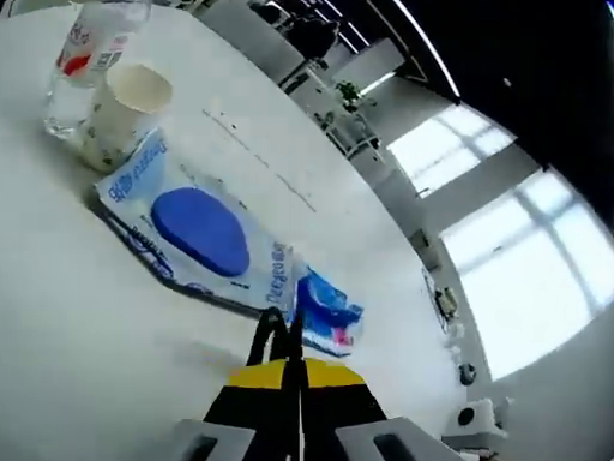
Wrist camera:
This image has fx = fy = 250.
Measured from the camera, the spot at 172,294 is 174 mm away.
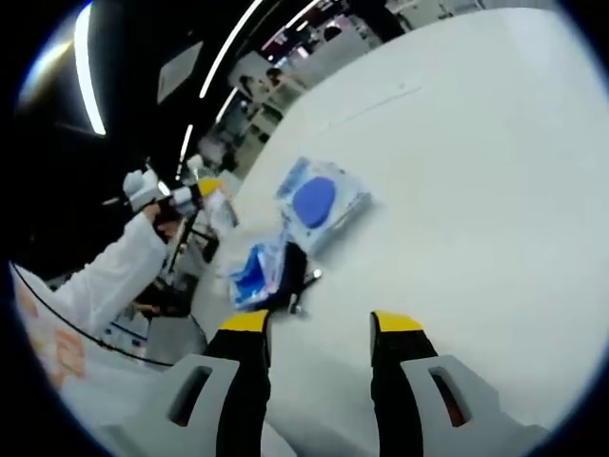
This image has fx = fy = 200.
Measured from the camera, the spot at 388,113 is 294 mm away.
